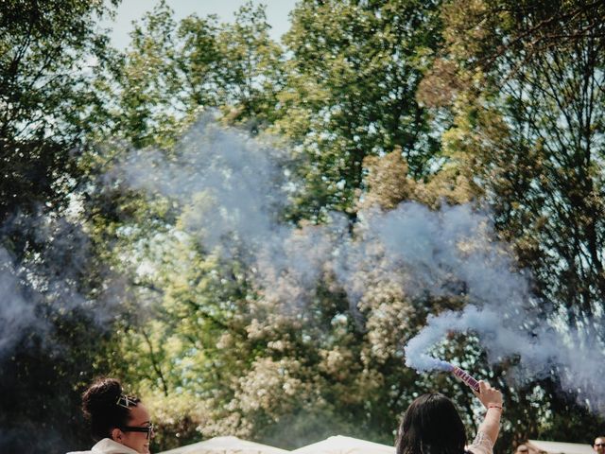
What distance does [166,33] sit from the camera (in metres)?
22.4

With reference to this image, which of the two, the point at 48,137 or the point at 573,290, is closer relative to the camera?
the point at 573,290

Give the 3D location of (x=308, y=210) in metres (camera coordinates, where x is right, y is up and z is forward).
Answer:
(0.16, 0.43, 18.44)

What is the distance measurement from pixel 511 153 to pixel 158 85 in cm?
1219

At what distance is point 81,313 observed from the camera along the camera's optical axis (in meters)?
16.7

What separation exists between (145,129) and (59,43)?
11.4ft

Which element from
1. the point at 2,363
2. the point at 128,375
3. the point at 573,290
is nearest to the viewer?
the point at 573,290

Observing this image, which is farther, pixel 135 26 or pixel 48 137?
pixel 135 26

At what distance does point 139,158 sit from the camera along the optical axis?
1923cm

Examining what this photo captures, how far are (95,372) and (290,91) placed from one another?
9319 mm

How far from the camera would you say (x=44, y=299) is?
640 inches

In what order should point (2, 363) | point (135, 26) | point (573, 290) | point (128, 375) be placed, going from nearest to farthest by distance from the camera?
point (573, 290)
point (2, 363)
point (128, 375)
point (135, 26)

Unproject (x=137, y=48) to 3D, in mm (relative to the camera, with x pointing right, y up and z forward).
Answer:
(-5131, 5542, 22266)

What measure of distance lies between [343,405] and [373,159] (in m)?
5.31

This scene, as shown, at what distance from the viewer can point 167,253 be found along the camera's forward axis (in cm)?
2145

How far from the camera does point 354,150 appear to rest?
19.2 meters

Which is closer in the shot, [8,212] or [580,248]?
[580,248]

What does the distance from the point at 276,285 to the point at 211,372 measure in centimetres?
617

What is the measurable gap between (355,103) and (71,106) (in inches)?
297

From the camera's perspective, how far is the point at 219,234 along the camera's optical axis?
60.7ft

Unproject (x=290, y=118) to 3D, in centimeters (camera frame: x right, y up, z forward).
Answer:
(-32, 295, 1950)

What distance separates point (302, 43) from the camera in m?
20.9

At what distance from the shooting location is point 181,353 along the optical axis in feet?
82.3
